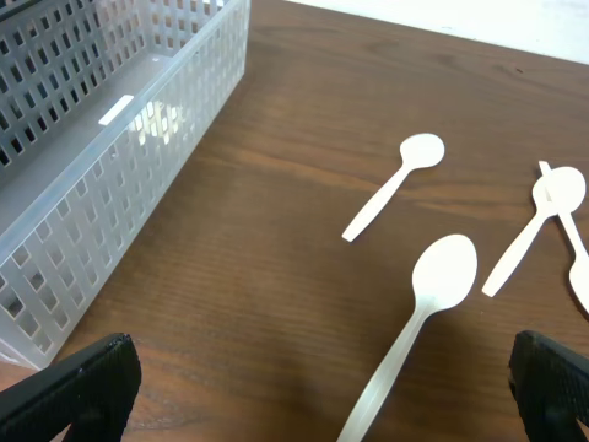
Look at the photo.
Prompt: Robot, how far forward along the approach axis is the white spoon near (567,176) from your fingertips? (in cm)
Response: 27.1

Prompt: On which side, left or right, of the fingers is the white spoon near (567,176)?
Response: right

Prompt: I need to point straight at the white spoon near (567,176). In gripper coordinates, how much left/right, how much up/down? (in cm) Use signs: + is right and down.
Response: (22.5, 4.2)

